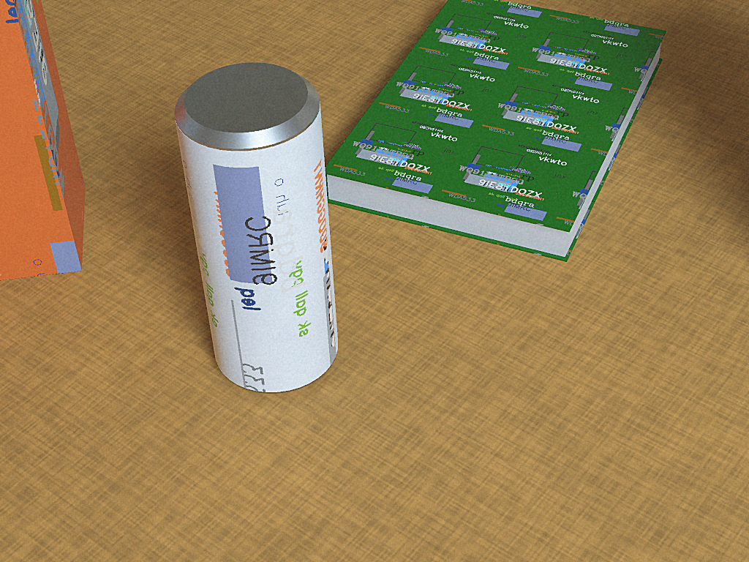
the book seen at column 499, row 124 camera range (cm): 63.9
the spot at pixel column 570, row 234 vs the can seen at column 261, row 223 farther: spot at pixel column 570, row 234
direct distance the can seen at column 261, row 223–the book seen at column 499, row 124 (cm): 20.9
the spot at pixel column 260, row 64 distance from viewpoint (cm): 47.7
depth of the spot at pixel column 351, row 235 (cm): 60.9
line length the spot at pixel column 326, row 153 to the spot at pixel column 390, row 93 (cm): 4.6
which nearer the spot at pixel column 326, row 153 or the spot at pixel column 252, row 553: spot at pixel column 252, row 553
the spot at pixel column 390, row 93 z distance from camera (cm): 66.3
